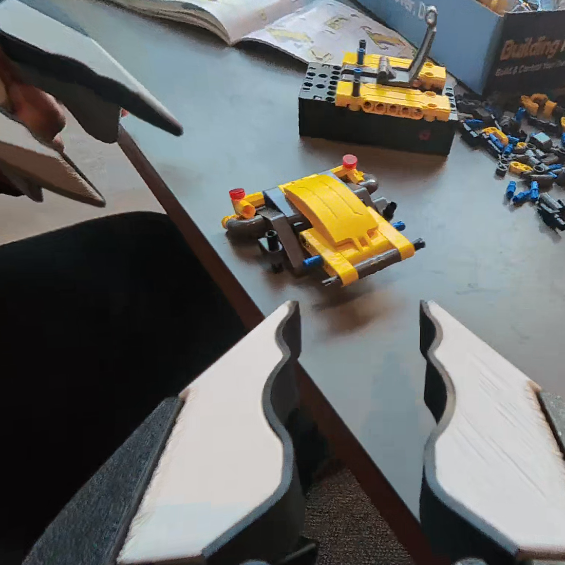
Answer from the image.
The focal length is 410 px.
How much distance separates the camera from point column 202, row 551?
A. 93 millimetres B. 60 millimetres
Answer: B.
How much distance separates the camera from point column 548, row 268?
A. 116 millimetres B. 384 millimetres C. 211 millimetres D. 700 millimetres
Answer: C.
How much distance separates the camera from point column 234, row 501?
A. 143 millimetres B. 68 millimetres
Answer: B.
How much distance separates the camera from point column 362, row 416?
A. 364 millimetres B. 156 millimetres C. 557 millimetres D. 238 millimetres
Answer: B.
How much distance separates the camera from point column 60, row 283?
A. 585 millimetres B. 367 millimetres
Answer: B.
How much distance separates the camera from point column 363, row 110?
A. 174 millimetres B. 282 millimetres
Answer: B.
